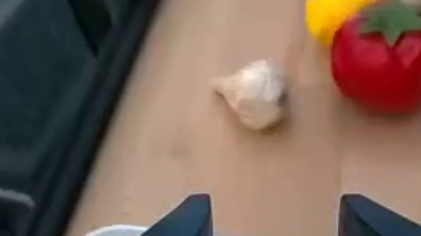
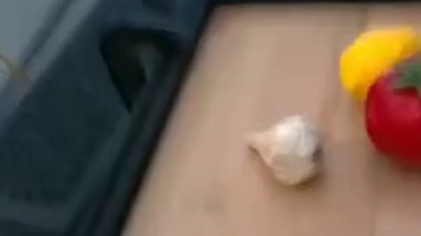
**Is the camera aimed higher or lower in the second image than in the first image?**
higher

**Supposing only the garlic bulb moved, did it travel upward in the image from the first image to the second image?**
no

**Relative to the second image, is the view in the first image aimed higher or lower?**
lower

